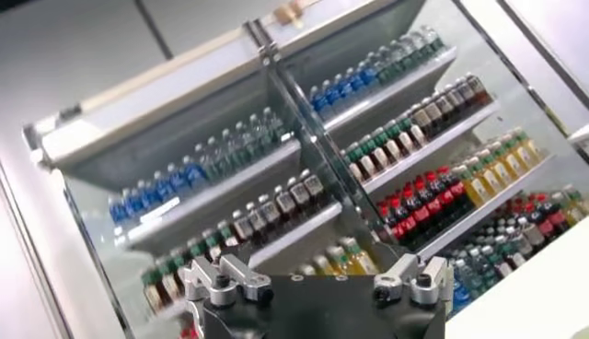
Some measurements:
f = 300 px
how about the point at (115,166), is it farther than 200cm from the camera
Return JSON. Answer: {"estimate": false}
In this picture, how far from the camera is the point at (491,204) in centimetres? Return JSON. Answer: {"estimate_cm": 131}
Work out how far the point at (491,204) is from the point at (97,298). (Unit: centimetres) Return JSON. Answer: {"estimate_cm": 211}
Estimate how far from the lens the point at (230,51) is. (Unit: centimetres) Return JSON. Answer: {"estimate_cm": 130}
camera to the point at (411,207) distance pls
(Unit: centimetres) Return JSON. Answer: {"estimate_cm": 134}
